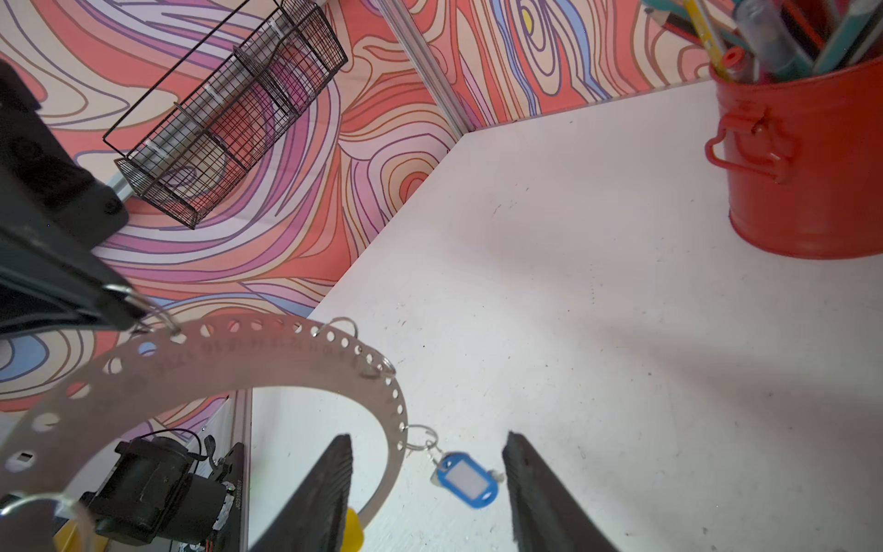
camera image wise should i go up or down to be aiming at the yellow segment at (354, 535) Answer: down
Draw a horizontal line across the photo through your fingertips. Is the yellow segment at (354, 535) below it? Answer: yes
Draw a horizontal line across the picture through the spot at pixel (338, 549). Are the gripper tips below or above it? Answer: above
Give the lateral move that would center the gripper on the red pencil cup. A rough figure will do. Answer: right by 179 millimetres
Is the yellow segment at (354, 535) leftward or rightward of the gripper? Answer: left
